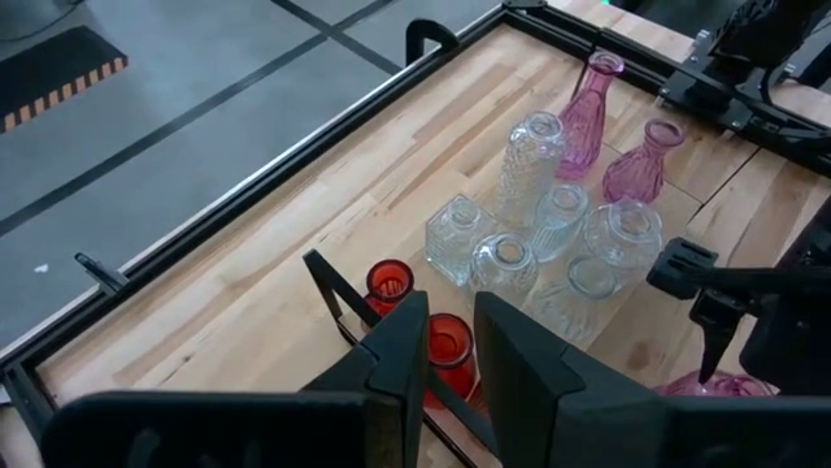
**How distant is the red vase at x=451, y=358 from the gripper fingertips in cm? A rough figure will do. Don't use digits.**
twenty-one centimetres

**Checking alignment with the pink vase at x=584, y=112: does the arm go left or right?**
right

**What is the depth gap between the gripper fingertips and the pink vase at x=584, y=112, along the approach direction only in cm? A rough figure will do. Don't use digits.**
thirty-seven centimetres

